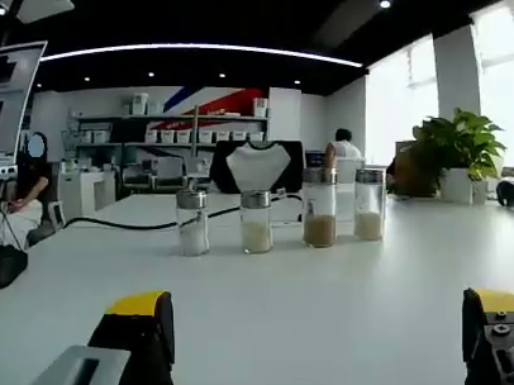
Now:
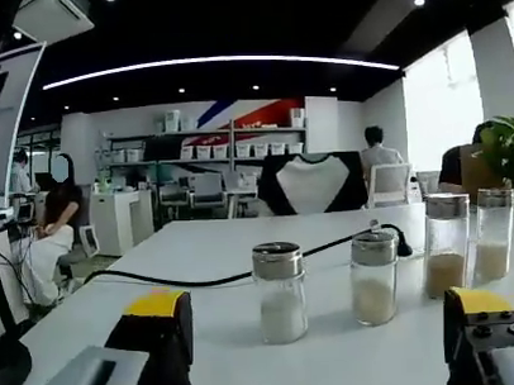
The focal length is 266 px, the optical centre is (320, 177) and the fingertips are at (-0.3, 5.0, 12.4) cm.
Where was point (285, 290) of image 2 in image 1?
[194, 217]
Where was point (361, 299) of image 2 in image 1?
[248, 235]
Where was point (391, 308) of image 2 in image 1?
[268, 242]
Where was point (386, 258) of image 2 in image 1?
[264, 205]
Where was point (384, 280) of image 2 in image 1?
[262, 221]
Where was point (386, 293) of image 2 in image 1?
[264, 231]
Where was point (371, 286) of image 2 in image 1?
[253, 224]
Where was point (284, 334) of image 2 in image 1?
[193, 249]
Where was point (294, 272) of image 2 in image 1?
[200, 205]
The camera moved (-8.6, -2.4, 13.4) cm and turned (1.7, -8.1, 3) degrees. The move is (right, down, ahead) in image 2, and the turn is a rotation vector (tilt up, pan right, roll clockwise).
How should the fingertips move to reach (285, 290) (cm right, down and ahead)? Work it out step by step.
In image 1: (194, 217)
Lens distortion: large, but it mostly cancels out here
Without the rotation = (194, 217) rotated by (-1.7, 8.1, -3) degrees = (239, 228)
Disparity in y = 228 - 290 = -62 px
Pixels from centre = 228 - 177 = 51 px
Depth = (focal length * move down - pixels from centre * move ahead) / disparity = (266 * (-2.4) - 51 * 13.4) / (-62) = (-638.4 - 683.4) / (-62) = -1321.8 / (-62) = 21.3 cm
Right of the camera ~ -3.0 cm
Down from the camera ~ 9.7 cm
Offset = (right, down, depth) - fingertips = (-3.0, 9.7, 21.3) - (-0.3, 5.0, 12.4) = (-2.7, 4.7, 8.9) cm
Between the fingers? no
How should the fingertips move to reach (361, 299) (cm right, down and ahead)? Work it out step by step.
In image 1: (248, 235)
Lens distortion: too large to triangulate
Depth ~ 23.3 cm
Right of the camera ~ 3.9 cm
Down from the camera ~ 11.7 cm
Offset = (right, down, depth) - fingertips = (3.9, 11.7, 23.3) - (-0.3, 5.0, 12.4) = (4.2, 6.7, 10.9) cm
Between the fingers? no
